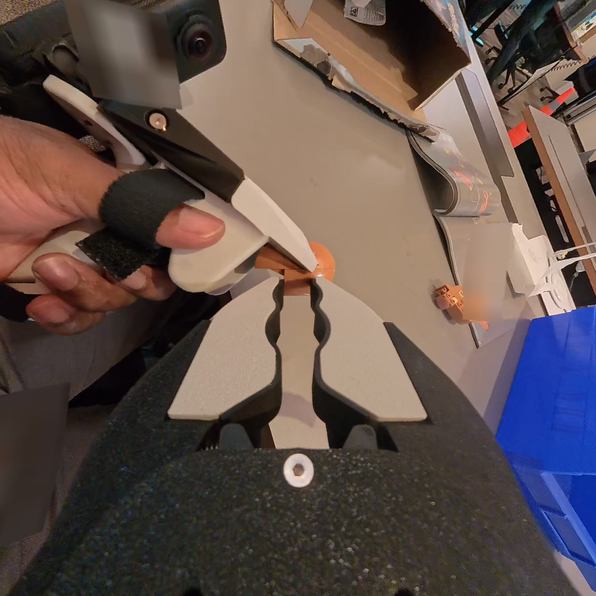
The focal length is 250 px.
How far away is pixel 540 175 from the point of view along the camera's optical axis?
1449 mm

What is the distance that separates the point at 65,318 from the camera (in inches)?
4.80

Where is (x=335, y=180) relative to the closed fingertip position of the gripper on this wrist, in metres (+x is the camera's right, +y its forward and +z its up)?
(0.040, 0.124, 0.117)

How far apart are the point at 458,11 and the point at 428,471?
57.3cm

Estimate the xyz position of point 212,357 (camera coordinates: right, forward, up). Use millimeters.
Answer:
(-27, 79, -19)

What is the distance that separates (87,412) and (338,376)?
15.14 inches

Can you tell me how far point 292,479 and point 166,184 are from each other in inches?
4.42

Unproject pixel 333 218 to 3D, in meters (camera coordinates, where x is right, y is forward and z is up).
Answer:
(0.036, 0.254, 0.081)

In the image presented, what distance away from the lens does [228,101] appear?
0.728 ft

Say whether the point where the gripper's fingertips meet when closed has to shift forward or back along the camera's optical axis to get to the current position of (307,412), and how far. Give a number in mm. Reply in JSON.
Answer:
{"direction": "forward", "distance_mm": 51}

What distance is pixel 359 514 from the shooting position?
44 mm

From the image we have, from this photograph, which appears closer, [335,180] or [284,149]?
[284,149]

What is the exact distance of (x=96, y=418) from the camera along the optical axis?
1.030 feet

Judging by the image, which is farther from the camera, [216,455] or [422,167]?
[422,167]

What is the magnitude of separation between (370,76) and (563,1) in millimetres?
4515

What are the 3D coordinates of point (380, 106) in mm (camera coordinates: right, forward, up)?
(104, 315, 241)

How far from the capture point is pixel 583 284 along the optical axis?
139.7 cm

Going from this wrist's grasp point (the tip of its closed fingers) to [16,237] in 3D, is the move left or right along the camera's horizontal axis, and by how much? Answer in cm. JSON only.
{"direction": "left", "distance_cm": 12.0}

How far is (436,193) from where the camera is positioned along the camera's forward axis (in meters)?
0.366

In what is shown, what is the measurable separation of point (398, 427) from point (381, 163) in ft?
1.098

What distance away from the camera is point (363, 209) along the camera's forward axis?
28.0 centimetres

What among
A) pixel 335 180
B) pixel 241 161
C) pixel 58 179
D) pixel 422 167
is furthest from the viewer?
pixel 422 167

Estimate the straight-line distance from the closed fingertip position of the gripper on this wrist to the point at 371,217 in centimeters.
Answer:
18.2

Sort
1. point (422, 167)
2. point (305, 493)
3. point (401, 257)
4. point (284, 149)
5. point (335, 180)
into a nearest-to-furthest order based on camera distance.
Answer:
point (305, 493) < point (284, 149) < point (335, 180) < point (401, 257) < point (422, 167)

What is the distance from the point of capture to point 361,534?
4.2cm

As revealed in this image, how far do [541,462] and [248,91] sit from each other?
46.5 centimetres

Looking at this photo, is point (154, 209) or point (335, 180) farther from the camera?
point (335, 180)
